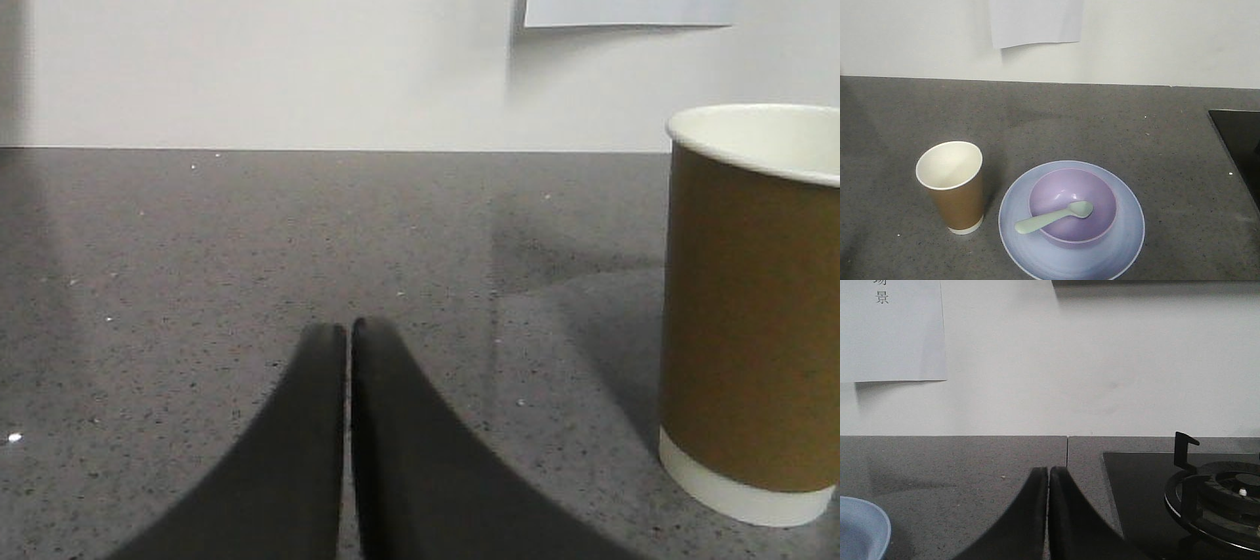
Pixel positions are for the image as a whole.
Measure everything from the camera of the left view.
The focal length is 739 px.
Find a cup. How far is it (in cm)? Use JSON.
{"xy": [752, 304], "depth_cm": 23.1}
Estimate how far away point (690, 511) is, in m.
0.266
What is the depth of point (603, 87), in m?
0.656
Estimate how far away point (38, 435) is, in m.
0.305
